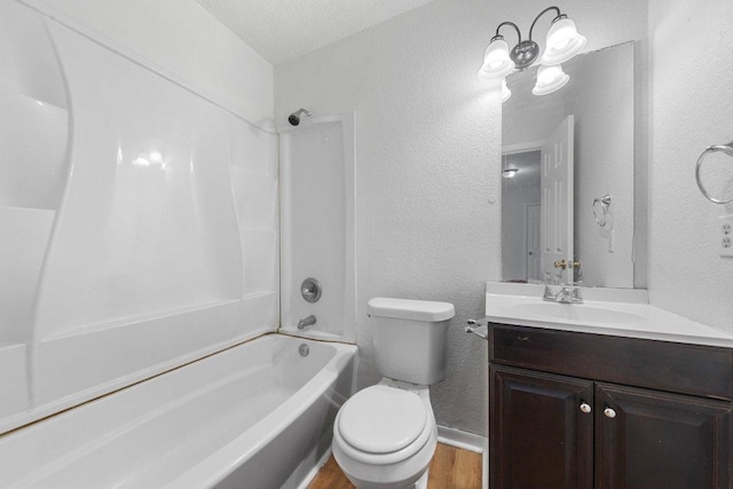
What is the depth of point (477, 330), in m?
1.30
